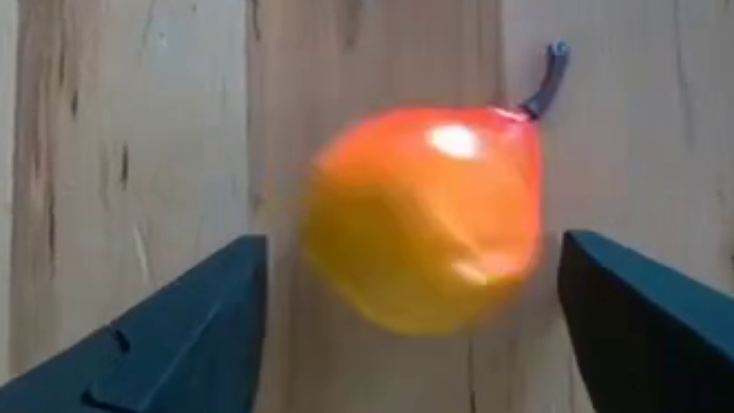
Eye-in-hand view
The estimated depth of the orange pear at column 425, row 217 from the camera is 9.4 centimeters.
The photo places the spot at column 189, row 411 at a depth of 7.1 centimeters.
In terms of distance to the camera, between the spot at column 259, row 115 and the spot at column 525, row 233 the larger belongs to the spot at column 259, row 115.
The estimated depth of the spot at column 728, row 82 from the camera is 11.1 centimeters.
From the viewpoint of this photo, the spot at column 467, row 140 is 9.9 centimeters away.
Relative to the camera, the spot at column 87, row 191 sits at a depth of 12.4 centimeters.
The distance separating the orange pear at column 425, row 217 and the spot at column 189, row 411 is roughly 3.8 centimeters.
The spot at column 547, row 396 lies at roughly 11.3 centimeters from the camera.
